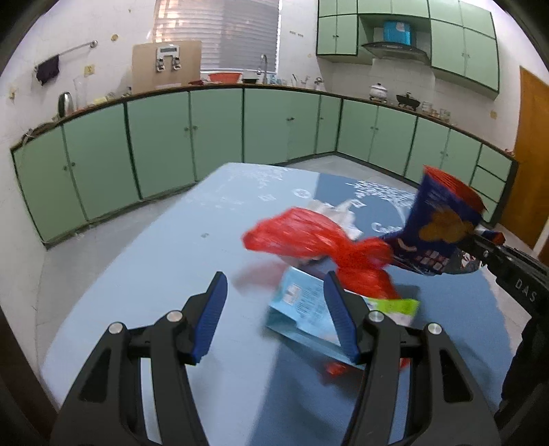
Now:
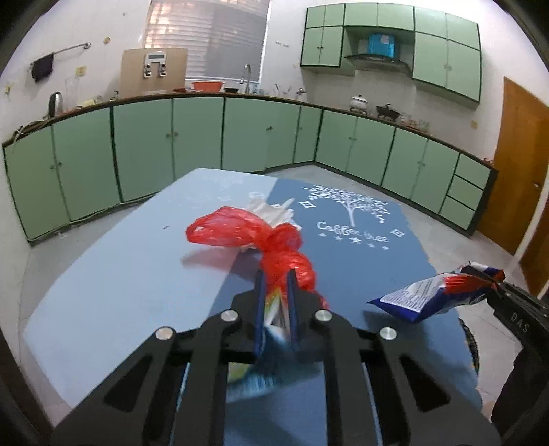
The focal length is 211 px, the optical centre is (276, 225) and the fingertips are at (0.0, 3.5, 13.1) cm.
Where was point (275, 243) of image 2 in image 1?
[361, 256]
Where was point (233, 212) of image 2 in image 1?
[306, 216]
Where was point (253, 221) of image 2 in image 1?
[330, 228]
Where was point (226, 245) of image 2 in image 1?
[294, 255]
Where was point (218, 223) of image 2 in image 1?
[286, 229]
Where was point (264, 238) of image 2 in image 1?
[344, 249]
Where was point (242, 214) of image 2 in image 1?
[316, 219]
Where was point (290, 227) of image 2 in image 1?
[379, 240]
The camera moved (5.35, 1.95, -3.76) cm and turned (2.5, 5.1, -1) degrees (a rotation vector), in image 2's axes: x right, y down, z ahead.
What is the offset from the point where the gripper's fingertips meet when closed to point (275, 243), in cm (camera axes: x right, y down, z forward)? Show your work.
Match in image 1: (361, 256)
Lens distortion: too large to triangulate
Depth by eye ≈ 22.1 cm
Right of the camera = (x - centre x) × depth / focal length = (275 - 276) × 22.1 / 211 = -0.1 cm
Down from the camera = (y - centre y) × depth / focal length = (243 - 225) × 22.1 / 211 = 1.9 cm
From the fingertips = (right, down, depth) - fingertips = (-0.1, 1.9, 22.1) - (0.0, 3.5, 13.1) = (-0.1, -1.6, 9.0) cm
Would the fingertips close on that exact spot? no
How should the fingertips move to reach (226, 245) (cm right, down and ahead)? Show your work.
Match in image 1: (294, 255)
Lens distortion: small
Corrected for the turn = (294, 255) rotated by (-2.5, -5.1, 1) degrees = (275, 264)
Shift in x = 275 - 226 = 49 px
Pixels from centre = 275 - 276 = -1 px
Depth = (focal length × move right - pixels from centre × move ahead) / shift = (211 × 5.35 - (-1) × (-3.76)) / 49 = (1128.85 - 3.76) / 49 = 1125.09 / 49 = 23.0 cm
Right of the camera = (x - centre x) × depth / focal length = (226 - 276) × 23.0 / 211 = -5.5 cm
Down from the camera = (y - centre y) × depth / focal length = (245 - 225) × 23.0 / 211 = 2.2 cm
From the fingertips = (right, down, depth) - fingertips = (-5.5, 2.2, 23.0) - (0.0, 3.5, 13.1) = (-5.5, -1.3, 9.9) cm
Would the fingertips close on that exact spot? no
